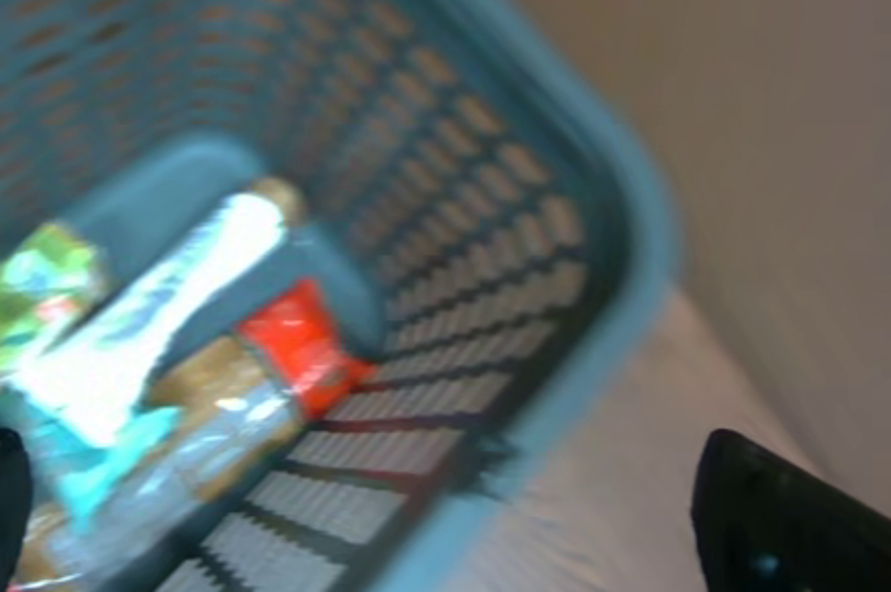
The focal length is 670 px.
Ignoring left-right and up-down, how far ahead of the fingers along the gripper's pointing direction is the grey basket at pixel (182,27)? 13.2 inches.
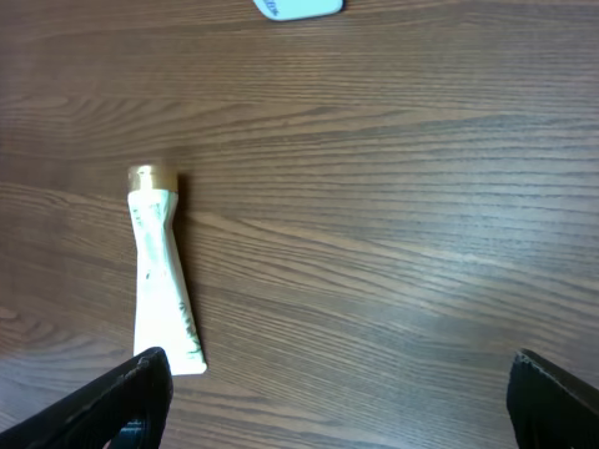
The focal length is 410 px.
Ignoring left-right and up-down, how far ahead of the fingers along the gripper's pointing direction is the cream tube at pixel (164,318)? 9.6 inches.
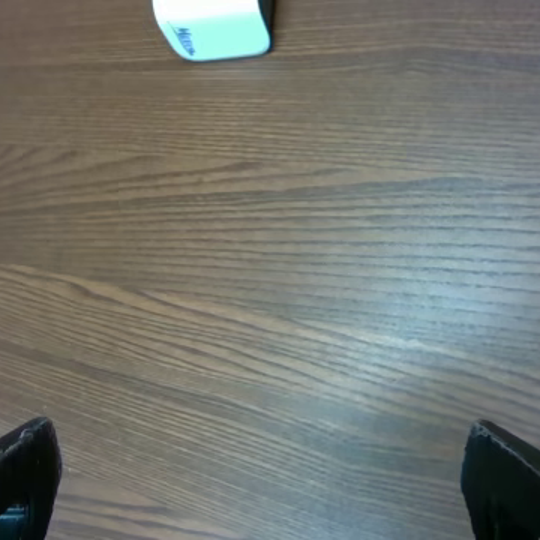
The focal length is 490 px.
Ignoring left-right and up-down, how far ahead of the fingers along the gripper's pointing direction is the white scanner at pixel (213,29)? 14.4 inches.
